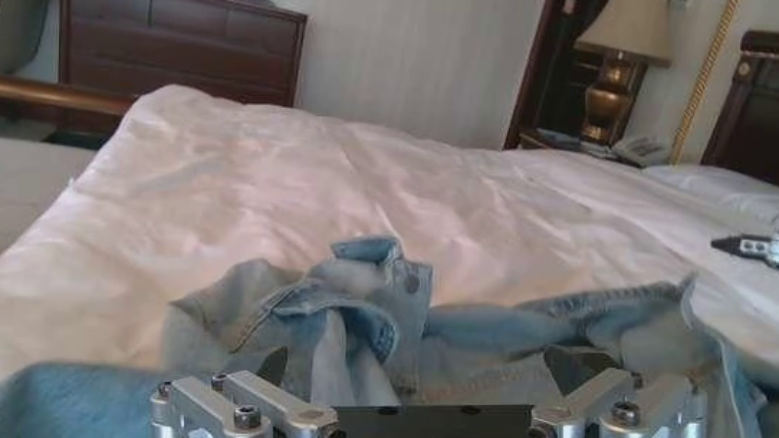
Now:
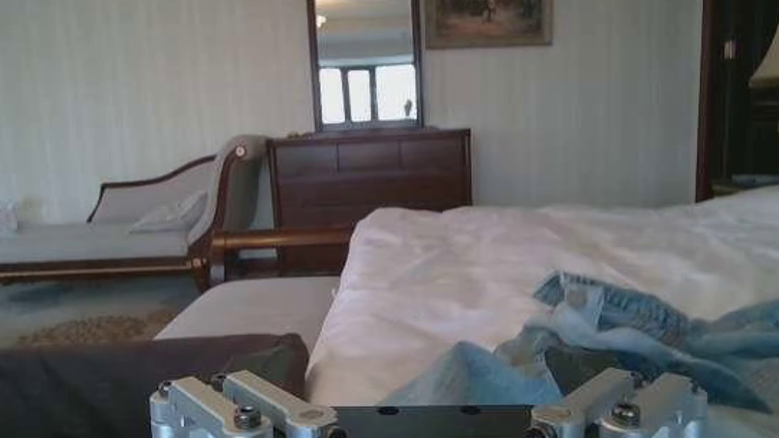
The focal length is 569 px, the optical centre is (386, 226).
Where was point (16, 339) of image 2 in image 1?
out of view
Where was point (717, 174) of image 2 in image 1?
[528, 123]
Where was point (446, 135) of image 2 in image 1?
[280, 15]
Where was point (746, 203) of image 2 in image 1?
[538, 162]
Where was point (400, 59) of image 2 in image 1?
out of view
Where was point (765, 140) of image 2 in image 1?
[575, 99]
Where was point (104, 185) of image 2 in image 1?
out of view
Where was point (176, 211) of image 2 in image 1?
out of view
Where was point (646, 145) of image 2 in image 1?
[475, 78]
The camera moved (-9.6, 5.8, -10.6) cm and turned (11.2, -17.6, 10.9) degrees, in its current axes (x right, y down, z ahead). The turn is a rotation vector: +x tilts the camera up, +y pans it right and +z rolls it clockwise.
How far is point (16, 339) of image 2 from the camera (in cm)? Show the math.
In image 1: out of view, so can't triangulate
Depth ≈ 259.8 cm
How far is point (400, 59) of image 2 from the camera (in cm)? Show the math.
In image 1: out of view, so can't triangulate
Depth ≈ 357.5 cm
